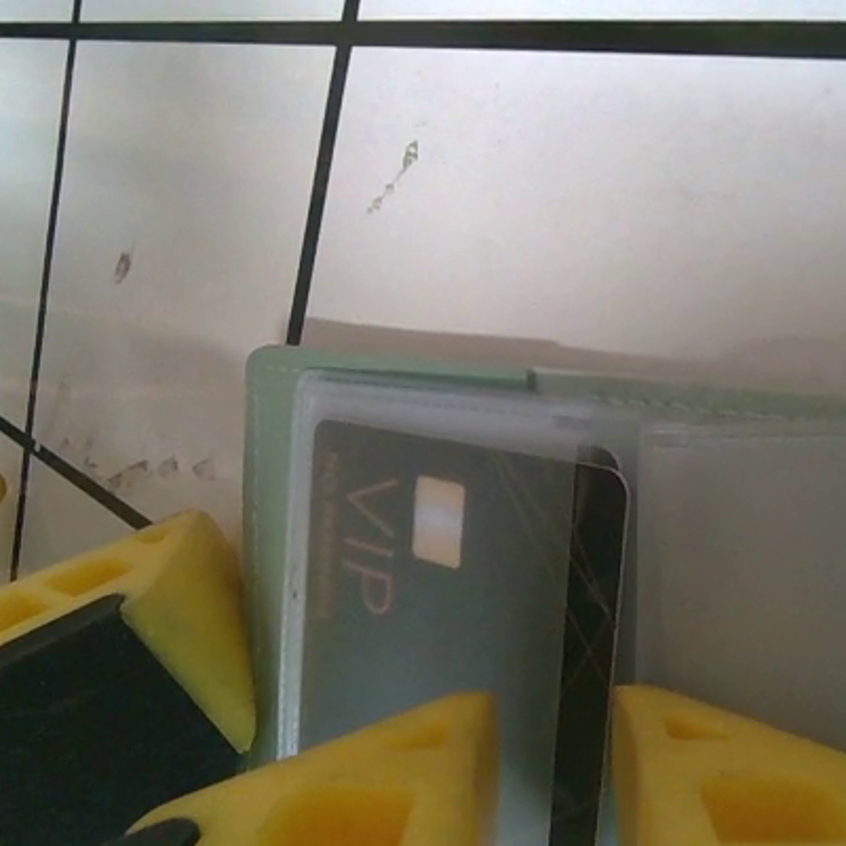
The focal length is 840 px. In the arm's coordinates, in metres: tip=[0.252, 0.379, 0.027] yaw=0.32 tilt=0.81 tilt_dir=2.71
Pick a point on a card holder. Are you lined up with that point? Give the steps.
Card holder: pixel (401, 372)
Where the gripper would land if lowered vertically: (600, 714)
Gap right in the image ~ -0.030 m
Gap up in the image ~ 0.044 m
Image right, in the arm's axes = (cos(yaw), sin(yaw)) = (cos(0.32), sin(0.32)) = (0.949, 0.315)
Image up, in the arm's axes = (-sin(yaw), cos(yaw)) = (-0.315, 0.949)
Move = gap right * image right + gap up * image up = -0.030 * (0.949, 0.315) + 0.044 * (-0.315, 0.949) = (-0.042, 0.032) m
New position = tip + move = (0.252, 0.379) + (-0.042, 0.032) = (0.210, 0.411) m
Distance to move = sqrt((-0.042)**2 + 0.032**2) = 0.053 m
Lined up (within 0.02 m)? 0.053 >= 0.02, so no
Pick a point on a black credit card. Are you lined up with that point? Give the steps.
Black credit card: pixel (589, 587)
Where the gripper would land if lowered vertically: (600, 714)
Gap right in the image ~ -0.001 m
Gap up in the image ~ 0.015 m
Image right, in the arm's axes = (cos(yaw), sin(yaw)) = (cos(0.32), sin(0.32)) = (0.949, 0.315)
Image up, in the arm's axes = (-sin(yaw), cos(yaw)) = (-0.315, 0.949)
Move = gap right * image right + gap up * image up = -0.001 * (0.949, 0.315) + 0.015 * (-0.315, 0.949) = (-0.006, 0.014) m
New position = tip + move = (0.252, 0.379) + (-0.006, 0.014) = (0.246, 0.393) m
Distance to move = sqrt((-0.006)**2 + 0.014**2) = 0.015 m
Lined up (within 0.02 m)? 0.015 < 0.02, so yes
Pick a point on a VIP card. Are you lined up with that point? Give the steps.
VIP card: pixel (414, 587)
Where the gripper would land if lowered vertically: (600, 714)
Gap right in the image ~ -0.030 m
Gap up in the image ~ 0.013 m
Image right, in the arm's axes = (cos(yaw), sin(yaw)) = (cos(0.32), sin(0.32)) = (0.949, 0.315)
Image up, in the arm's axes = (-sin(yaw), cos(yaw)) = (-0.315, 0.949)
Move = gap right * image right + gap up * image up = -0.030 * (0.949, 0.315) + 0.013 * (-0.315, 0.949) = (-0.033, 0.003) m
New position = tip + move = (0.252, 0.379) + (-0.033, 0.003) = (0.219, 0.382) m
Distance to move = sqrt((-0.033)**2 + 0.003**2) = 0.033 m
Lined up (within 0.02 m)? 0.033 >= 0.02, so no
